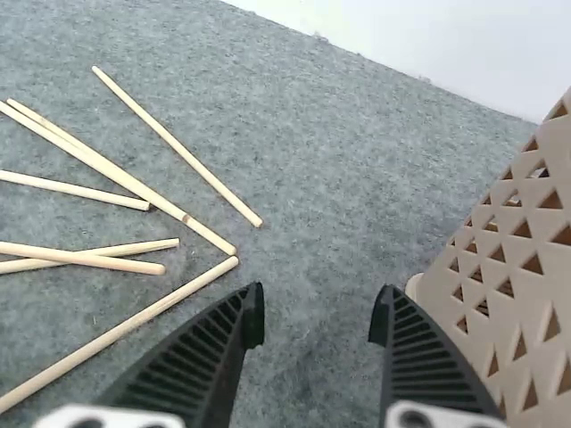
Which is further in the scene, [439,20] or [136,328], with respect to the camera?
[439,20]

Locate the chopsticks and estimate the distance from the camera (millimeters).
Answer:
[134, 182], 248 millimeters

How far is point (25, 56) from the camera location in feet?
1.014

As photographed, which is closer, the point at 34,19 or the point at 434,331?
the point at 434,331

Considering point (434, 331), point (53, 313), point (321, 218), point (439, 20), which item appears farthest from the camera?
point (439, 20)

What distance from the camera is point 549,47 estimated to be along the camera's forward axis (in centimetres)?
37.0

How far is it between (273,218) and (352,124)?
4.77 inches

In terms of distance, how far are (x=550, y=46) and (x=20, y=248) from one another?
44.5cm

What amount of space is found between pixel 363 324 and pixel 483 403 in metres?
0.143

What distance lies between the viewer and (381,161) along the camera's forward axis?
31.1 centimetres

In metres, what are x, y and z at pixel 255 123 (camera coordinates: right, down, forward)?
(-0.020, -0.067, 0.306)

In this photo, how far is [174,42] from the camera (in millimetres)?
350

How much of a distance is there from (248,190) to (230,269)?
60mm

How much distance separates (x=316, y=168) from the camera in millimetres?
292

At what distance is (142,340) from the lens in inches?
7.46

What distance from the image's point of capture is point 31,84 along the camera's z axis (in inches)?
11.52

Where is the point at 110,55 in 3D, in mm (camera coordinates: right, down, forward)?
(-137, -125, 325)

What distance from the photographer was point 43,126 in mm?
268
